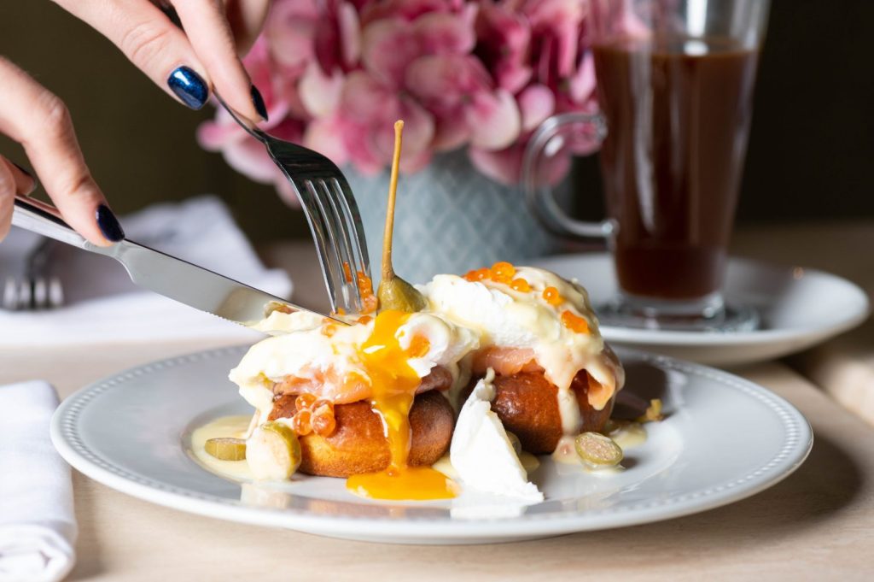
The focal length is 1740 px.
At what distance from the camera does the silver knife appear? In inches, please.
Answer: About 22.5 inches.
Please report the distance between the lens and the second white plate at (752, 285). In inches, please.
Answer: Looks like 33.4 inches.
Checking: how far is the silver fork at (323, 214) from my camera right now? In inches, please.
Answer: Somewhere near 23.6 inches.
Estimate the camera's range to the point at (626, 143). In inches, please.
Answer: The point at (626, 143) sits about 30.0 inches away.
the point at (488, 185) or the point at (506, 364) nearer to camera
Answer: The point at (506, 364) is nearer.
